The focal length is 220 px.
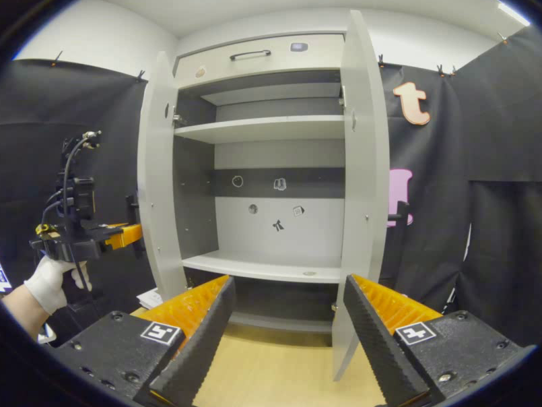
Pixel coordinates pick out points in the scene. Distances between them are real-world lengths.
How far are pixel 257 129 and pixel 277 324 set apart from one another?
694 millimetres

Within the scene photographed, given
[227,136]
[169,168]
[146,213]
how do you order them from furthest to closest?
[227,136] > [169,168] > [146,213]

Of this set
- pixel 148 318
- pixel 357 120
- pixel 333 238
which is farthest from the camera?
pixel 333 238

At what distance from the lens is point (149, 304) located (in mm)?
560

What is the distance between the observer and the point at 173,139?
21.75 inches

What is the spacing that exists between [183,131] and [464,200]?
131.6 centimetres

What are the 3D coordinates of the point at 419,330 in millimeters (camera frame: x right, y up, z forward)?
(60, -62, 59)

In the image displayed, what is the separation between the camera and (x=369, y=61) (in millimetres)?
190

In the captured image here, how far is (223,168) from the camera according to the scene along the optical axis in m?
0.887

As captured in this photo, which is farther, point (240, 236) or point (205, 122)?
point (240, 236)

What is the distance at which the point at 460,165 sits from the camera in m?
0.798

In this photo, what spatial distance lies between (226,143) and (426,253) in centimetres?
117.4

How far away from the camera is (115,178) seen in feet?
3.027

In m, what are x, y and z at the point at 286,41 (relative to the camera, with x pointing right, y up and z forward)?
(0.031, 0.507, 0.436)

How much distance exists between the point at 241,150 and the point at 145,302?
755 mm

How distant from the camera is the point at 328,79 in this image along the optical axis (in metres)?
0.500

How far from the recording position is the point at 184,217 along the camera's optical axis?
67.3cm

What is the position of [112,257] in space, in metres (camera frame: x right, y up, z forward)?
(-0.890, -0.344, 0.933)

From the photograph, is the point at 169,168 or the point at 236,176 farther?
the point at 236,176

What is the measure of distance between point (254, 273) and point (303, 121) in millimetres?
487

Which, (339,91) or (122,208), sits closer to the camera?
(339,91)

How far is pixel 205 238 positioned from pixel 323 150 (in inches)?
23.79

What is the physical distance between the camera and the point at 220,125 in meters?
0.502
